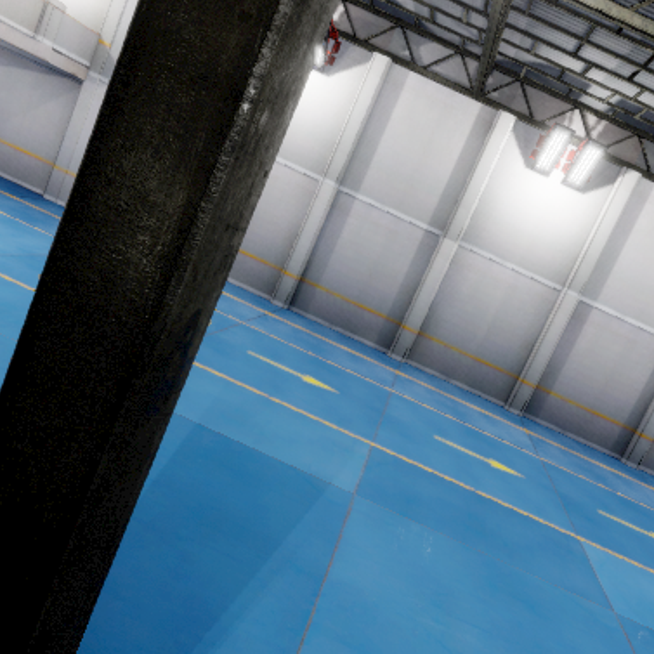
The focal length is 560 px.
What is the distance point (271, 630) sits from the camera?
4.94m

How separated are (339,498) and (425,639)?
236cm

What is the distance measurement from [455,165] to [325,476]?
1134cm

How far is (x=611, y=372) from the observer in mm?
15902

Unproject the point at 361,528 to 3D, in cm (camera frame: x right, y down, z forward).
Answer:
(49, 254, 703)

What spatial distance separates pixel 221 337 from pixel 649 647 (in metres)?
9.35

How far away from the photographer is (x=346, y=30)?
16.3 metres

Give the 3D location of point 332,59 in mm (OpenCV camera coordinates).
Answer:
(273, -7869, 16470)

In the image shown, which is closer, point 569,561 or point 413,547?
point 413,547

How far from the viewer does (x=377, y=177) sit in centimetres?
1664

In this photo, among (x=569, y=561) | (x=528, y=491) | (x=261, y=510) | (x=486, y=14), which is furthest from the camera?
(x=486, y=14)

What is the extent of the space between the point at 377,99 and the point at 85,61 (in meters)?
8.71

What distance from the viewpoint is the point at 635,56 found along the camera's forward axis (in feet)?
36.7

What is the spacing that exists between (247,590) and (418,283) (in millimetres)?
12604

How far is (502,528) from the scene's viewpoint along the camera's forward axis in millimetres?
8495

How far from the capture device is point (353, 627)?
5302mm

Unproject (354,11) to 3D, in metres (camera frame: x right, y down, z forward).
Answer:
(0.92, -9.21, 16.20)

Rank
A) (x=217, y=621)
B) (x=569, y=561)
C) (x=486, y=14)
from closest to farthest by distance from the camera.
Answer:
(x=217, y=621) → (x=569, y=561) → (x=486, y=14)

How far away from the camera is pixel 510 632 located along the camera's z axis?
6041mm

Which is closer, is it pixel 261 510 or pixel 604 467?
pixel 261 510

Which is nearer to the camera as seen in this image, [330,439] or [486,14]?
[330,439]

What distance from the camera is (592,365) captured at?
1601 cm

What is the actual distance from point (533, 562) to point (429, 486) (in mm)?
1974
